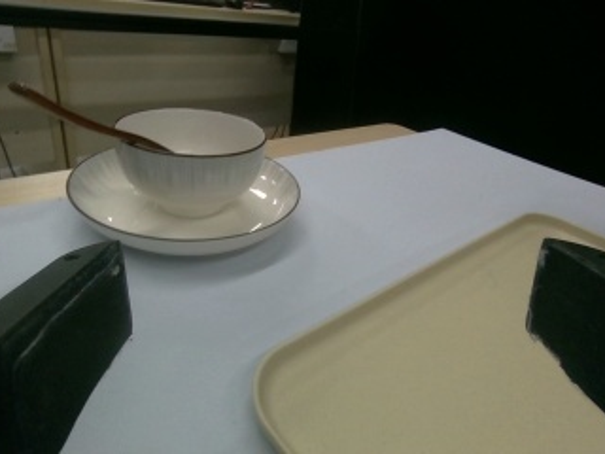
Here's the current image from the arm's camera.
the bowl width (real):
10 cm
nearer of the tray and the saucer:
the tray
